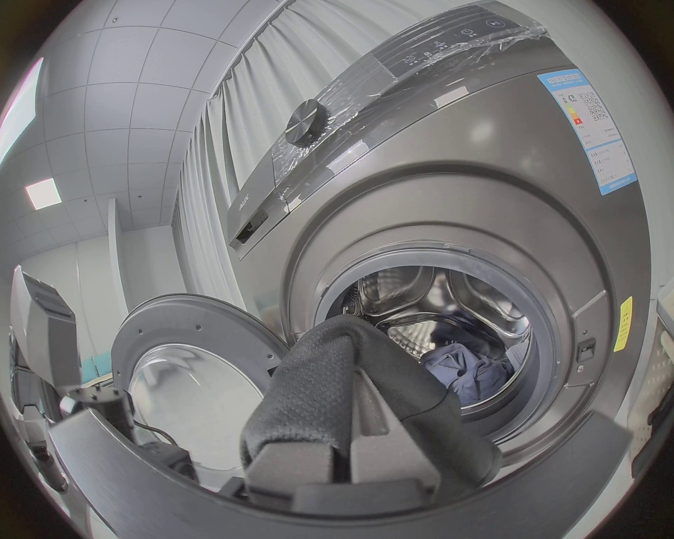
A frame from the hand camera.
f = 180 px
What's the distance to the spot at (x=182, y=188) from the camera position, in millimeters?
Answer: 1932 millimeters.
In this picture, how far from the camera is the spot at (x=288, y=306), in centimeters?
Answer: 30 centimeters.
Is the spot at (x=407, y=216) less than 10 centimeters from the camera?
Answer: No.
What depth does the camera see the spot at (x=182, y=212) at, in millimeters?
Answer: 2062 millimeters.
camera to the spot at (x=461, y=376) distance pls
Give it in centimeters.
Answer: 28 centimeters.
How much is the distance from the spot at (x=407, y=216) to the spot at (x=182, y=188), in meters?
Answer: 3.04 meters.
